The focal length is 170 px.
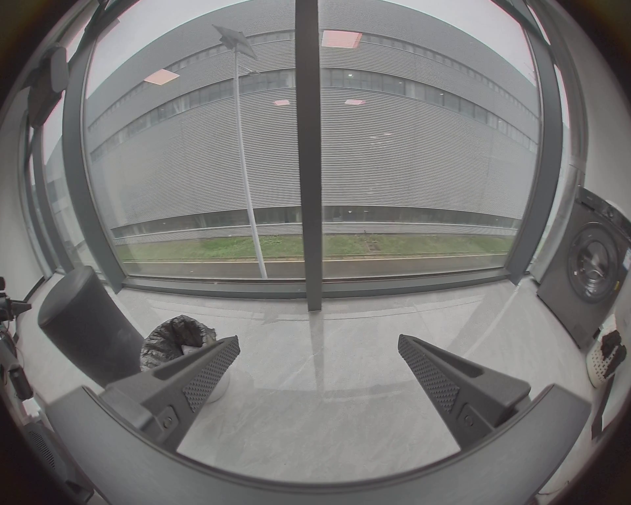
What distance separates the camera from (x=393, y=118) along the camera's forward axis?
49.9 cm

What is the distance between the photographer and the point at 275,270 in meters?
0.85

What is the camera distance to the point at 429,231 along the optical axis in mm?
747

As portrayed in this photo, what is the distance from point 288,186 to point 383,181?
1.261 ft

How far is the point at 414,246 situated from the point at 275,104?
87.3 cm

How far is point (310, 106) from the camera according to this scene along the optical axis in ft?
1.21

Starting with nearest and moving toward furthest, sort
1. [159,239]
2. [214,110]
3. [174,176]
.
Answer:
1. [214,110]
2. [174,176]
3. [159,239]

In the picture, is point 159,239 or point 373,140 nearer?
point 373,140

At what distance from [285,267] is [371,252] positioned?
1.406 feet

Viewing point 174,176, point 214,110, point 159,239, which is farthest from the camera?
point 159,239

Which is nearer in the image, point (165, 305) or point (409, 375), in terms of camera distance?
point (409, 375)

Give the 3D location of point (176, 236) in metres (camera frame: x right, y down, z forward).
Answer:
(-0.725, -0.087, 0.742)

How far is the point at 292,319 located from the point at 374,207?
60.8 cm

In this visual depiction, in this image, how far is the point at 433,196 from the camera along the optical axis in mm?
656

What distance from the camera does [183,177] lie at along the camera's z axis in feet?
1.95

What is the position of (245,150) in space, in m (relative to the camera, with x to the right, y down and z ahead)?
(-0.268, -0.391, 0.566)

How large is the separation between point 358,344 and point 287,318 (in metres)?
0.33

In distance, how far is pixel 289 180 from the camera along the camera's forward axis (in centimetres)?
63.5

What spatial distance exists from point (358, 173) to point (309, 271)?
0.43 meters

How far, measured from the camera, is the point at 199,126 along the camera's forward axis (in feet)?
1.63

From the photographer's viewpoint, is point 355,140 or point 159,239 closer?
point 355,140

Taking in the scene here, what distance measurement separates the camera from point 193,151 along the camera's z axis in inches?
21.41

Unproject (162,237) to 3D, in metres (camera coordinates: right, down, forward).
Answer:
(-0.841, -0.088, 0.740)
